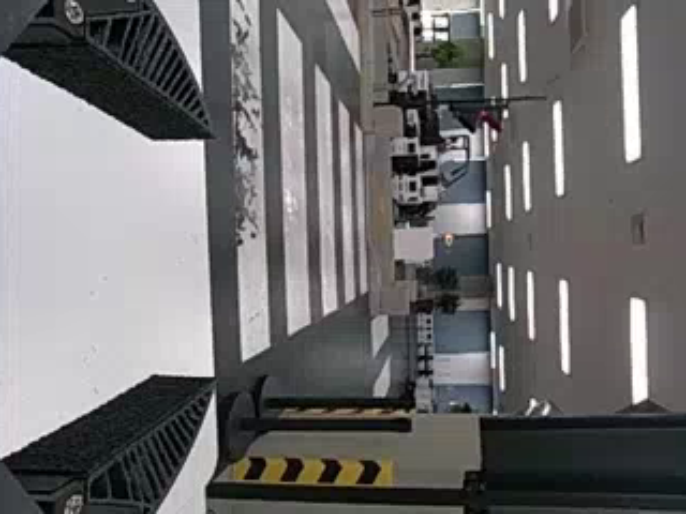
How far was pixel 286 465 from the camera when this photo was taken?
2.315m

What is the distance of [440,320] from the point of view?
14293 mm

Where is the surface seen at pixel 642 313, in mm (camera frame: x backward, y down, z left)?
(-3630, 468, -2462)

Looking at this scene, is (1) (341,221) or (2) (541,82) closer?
(1) (341,221)

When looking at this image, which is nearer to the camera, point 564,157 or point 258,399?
point 258,399

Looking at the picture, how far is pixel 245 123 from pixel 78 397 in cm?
240.7

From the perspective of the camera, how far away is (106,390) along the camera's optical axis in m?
0.453

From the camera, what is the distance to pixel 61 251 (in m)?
0.407

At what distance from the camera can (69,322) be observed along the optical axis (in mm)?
413

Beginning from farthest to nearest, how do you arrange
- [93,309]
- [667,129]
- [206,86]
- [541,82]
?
[541,82] > [667,129] > [206,86] > [93,309]

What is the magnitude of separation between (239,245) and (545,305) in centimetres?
609.2

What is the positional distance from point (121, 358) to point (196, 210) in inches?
8.57

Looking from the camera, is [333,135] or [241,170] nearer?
[241,170]

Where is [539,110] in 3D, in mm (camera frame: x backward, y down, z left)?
(-7171, -2351, -3132)

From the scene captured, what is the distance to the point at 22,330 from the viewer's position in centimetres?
36.9

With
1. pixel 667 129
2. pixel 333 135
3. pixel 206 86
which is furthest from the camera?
pixel 333 135

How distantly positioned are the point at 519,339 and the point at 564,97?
5.323m

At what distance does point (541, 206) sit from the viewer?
23.852 feet

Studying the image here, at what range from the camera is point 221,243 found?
2.331m

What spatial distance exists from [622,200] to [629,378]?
1.588m

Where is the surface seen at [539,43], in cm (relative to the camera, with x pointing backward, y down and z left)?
(-701.7, -335.2, -307.3)

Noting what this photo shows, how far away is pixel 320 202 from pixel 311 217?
316 mm

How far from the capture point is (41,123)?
0.391 meters
